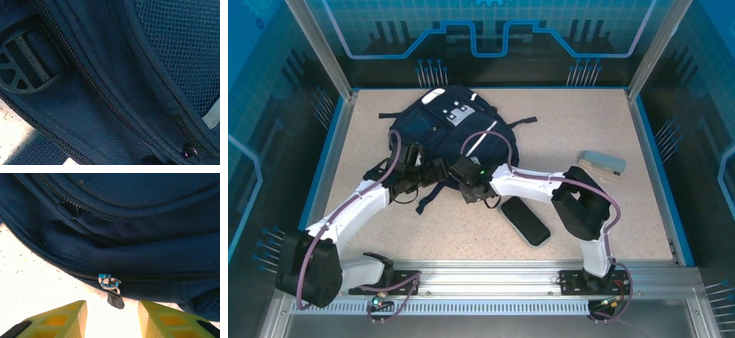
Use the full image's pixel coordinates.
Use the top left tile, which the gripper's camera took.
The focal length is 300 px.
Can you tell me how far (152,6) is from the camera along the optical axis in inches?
5.53

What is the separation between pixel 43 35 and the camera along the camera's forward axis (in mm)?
150

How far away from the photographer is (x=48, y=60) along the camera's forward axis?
0.151m

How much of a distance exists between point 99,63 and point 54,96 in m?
0.032

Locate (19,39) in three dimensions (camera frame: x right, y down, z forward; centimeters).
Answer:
(-4.4, -2.1, 14.6)

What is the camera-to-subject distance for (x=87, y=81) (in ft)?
0.500

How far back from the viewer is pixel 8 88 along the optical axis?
146 millimetres

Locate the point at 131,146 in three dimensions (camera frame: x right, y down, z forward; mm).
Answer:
(12, 37, 166)

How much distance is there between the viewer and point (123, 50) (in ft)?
0.469

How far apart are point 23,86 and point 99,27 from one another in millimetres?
48

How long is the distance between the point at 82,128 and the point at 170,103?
0.048 metres

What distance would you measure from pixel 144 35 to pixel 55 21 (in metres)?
0.041

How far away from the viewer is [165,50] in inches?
5.62

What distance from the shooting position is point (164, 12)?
14.3 cm
